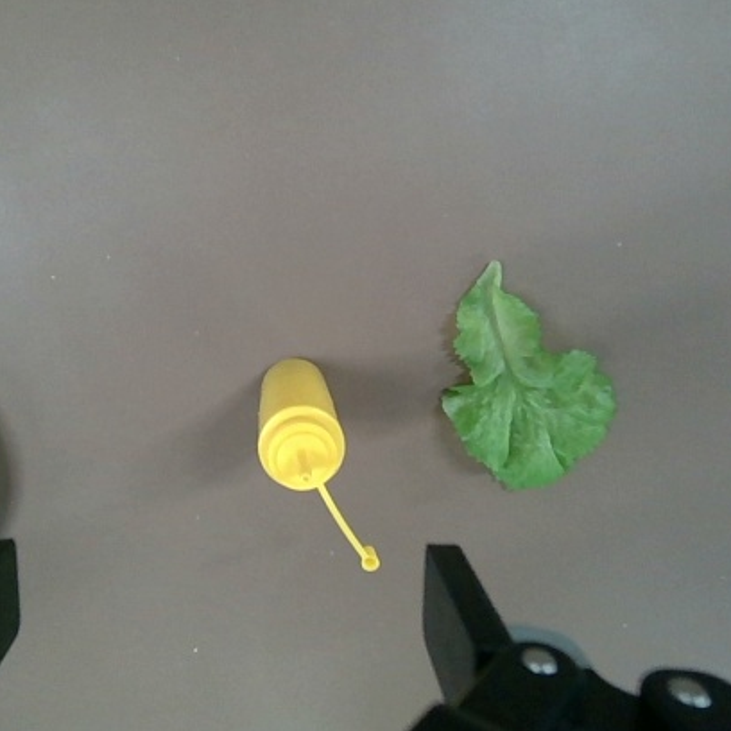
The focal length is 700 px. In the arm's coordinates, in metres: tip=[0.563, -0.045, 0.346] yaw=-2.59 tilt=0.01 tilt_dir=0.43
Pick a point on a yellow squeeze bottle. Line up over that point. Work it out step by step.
Yellow squeeze bottle: at (301, 438)
Where the gripper would land: (257, 334)
Offset right in the picture ≈ 0.026 m
Offset up in the picture ≈ -0.032 m
Picture right, in the arm's axes = (cos(yaw), sin(yaw)) = (cos(-2.59), sin(-2.59)) = (-0.852, -0.524)
Picture up, in the arm's axes = (-sin(yaw), cos(yaw)) = (0.524, -0.852)
Move = offset right · picture right + offset up · picture up = 0.026 · (-0.852, -0.524) + (-0.032) · (0.524, -0.852) = (-0.039, 0.014) m
New position = tip + move = (0.563, -0.045) + (-0.039, 0.014) = (0.524, -0.031) m
Length of the move = √((-0.039)² + 0.014²) = 0.041 m
Lined up already (within 0.02 m)? 0.041 ≥ 0.02, so no
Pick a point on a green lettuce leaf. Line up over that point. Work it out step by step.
Green lettuce leaf: at (533, 412)
Where the gripper would land: (257, 334)
Offset right in the picture ≈ 0.203 m
Offset up in the picture ≈ -0.061 m
Picture right, in the arm's axes = (cos(yaw), sin(yaw)) = (cos(-2.59), sin(-2.59)) = (-0.852, -0.524)
Picture up, in the arm's axes = (-sin(yaw), cos(yaw)) = (0.524, -0.852)
Move = offset right · picture right + offset up · picture up = 0.203 · (-0.852, -0.524) + (-0.061) · (0.524, -0.852) = (-0.205, -0.054) m
New position = tip + move = (0.563, -0.045) + (-0.205, -0.054) = (0.358, -0.099) m
Length of the move = √((-0.205)² + (-0.054)²) = 0.212 m
Lined up already (within 0.02 m)? 0.212 ≥ 0.02, so no
